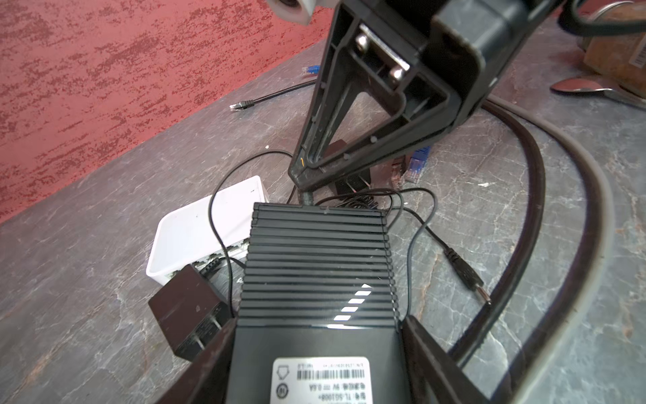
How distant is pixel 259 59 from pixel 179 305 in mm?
563

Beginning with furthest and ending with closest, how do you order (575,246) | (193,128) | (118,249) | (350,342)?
(193,128) > (118,249) > (575,246) > (350,342)

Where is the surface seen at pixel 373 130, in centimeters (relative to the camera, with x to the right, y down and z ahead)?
(2.3, -2.8, 9.9)

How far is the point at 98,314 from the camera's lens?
193mm

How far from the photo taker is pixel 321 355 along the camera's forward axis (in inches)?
3.04

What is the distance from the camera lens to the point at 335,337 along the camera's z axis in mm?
80

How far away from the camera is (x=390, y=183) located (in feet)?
0.68

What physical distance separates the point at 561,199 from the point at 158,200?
39.5 centimetres

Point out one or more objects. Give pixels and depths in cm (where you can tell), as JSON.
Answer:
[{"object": "black adapter", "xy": [189, 314], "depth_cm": 14.3}, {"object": "barrel connector", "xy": [468, 276], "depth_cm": 13.7}, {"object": "thin cord", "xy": [424, 224]}, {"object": "bench", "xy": [87, 251], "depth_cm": 25.4}, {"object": "small black plug", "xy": [307, 198], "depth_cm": 12.5}, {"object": "white box", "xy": [195, 231], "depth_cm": 19.7}]

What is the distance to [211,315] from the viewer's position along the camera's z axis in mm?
142

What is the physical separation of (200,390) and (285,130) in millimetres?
303

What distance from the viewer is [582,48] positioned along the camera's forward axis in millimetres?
258

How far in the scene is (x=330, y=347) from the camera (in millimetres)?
78

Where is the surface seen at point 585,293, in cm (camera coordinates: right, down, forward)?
(14.0, 4.6, 12.0)

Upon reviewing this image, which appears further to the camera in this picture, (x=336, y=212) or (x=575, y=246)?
(x=575, y=246)

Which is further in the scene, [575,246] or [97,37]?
[97,37]

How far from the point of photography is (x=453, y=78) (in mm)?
77

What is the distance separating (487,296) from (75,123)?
1.995 feet
